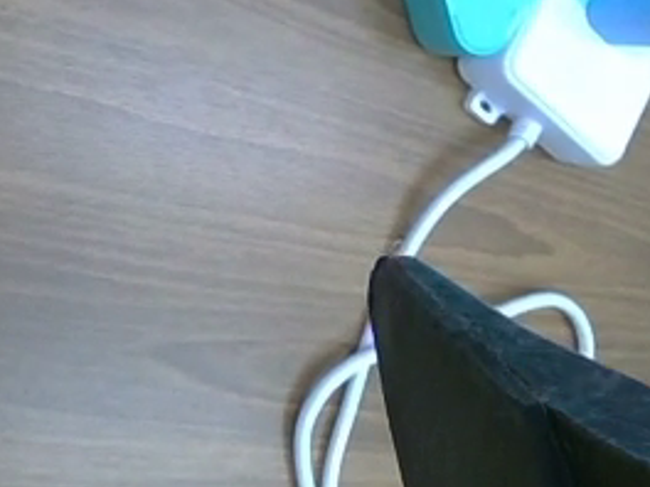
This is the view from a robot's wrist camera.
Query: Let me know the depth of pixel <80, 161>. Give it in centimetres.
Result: 31.0 centimetres
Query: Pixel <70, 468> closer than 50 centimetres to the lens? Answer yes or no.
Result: yes
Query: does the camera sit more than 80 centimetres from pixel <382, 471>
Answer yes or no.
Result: no
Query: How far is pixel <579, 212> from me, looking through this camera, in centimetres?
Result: 45.2 centimetres
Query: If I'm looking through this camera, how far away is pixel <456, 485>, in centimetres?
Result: 11.2 centimetres
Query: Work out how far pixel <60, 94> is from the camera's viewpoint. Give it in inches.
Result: 11.9 inches
